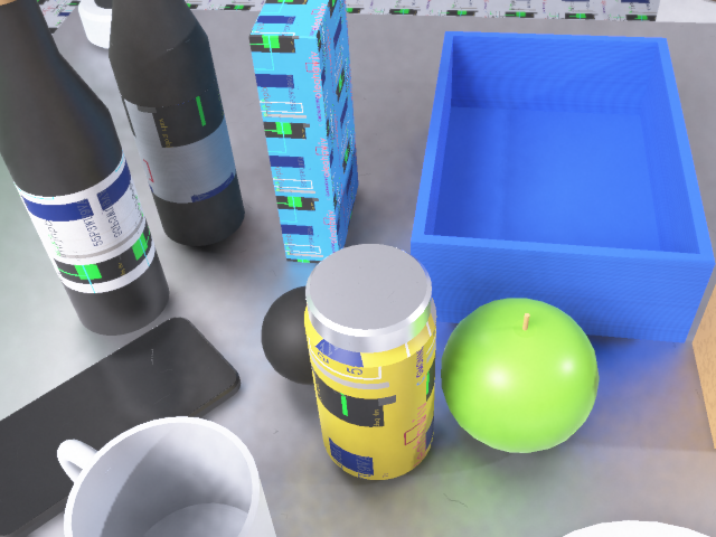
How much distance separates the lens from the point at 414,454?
40.0cm

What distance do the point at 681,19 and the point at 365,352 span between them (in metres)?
1.962

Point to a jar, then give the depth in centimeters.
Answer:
[373,358], 33.6 centimeters

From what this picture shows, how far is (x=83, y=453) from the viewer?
351 millimetres

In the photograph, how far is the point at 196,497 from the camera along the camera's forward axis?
0.398 meters

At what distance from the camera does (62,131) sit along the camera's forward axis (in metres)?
0.391

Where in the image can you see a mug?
(166, 483)

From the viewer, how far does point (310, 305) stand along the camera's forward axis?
338 mm

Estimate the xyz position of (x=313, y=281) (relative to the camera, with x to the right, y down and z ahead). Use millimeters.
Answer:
(-20, 6, 346)

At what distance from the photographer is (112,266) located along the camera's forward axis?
1.487 feet

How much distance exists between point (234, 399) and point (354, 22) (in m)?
0.441

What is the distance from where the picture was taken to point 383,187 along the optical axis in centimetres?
58.0

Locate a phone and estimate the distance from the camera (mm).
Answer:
(90, 413), 442 mm

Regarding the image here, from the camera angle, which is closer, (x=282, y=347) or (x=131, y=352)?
(x=282, y=347)

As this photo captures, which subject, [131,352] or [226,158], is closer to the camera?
[131,352]

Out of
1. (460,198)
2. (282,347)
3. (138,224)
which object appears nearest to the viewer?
(282,347)

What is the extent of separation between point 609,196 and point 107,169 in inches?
13.43

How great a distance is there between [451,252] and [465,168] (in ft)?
0.528

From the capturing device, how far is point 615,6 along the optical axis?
93.31 inches

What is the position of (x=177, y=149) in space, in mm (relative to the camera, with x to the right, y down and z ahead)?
(-113, -74, 486)
